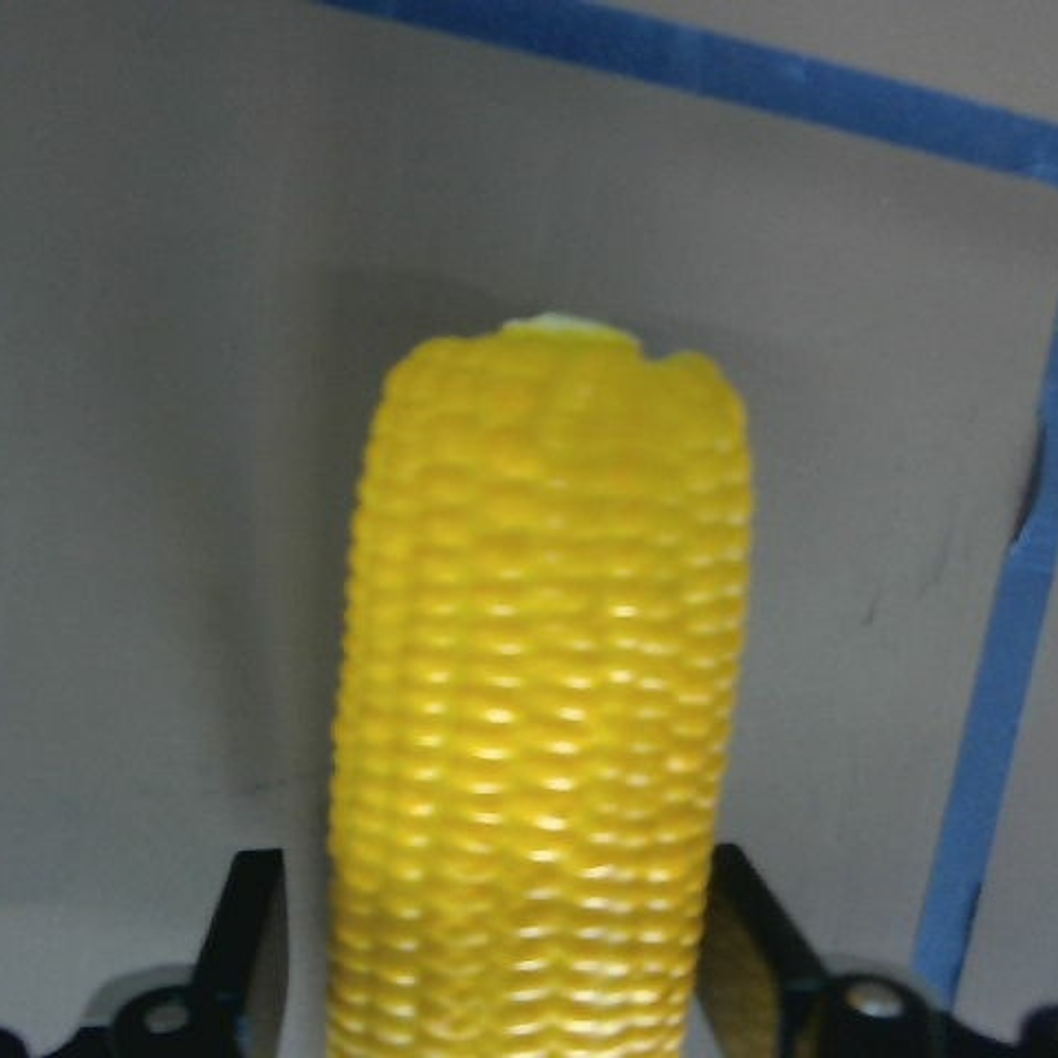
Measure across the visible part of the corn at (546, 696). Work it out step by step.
Actual size: about 4.8 cm
Endpoints: (342, 677), (728, 713)
Size in the image = sqrt((728 - 342)^2 + (713 - 677)^2) = 388 px
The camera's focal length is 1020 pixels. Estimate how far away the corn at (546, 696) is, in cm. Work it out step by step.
Depth = focal length * actual size / size in the image = 1020 * 4.8 / 388 = 12.6 cm
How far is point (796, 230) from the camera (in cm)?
16.1
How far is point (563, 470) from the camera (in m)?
0.116
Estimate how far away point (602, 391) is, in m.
0.118
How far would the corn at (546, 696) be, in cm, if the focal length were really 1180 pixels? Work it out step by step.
Depth = focal length * actual size / size in the image = 1180 * 4.8 / 388 = 14.6 cm
